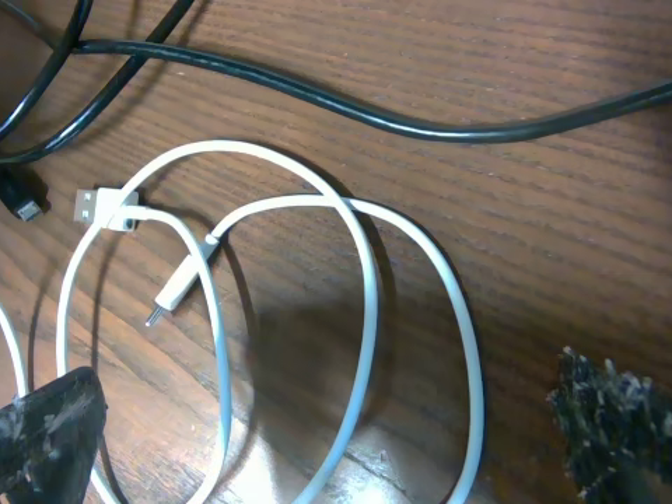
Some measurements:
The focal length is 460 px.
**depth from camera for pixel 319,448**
Somewhere near 11.6 centimetres.

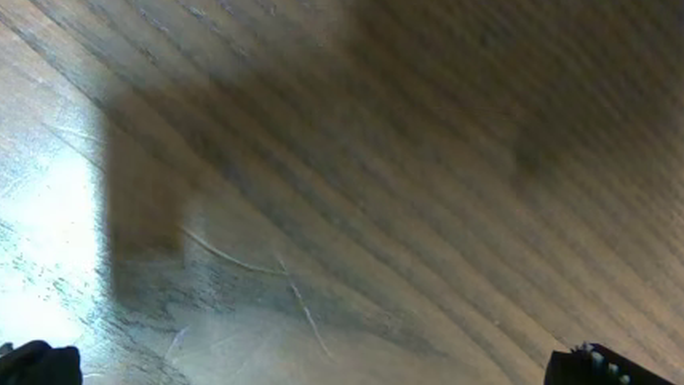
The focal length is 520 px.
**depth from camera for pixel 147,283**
Somewhere near 12.9 centimetres.

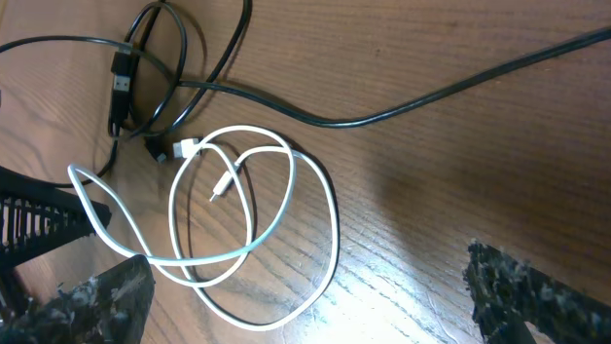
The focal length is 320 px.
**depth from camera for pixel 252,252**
Somewhere near 19.9 centimetres.

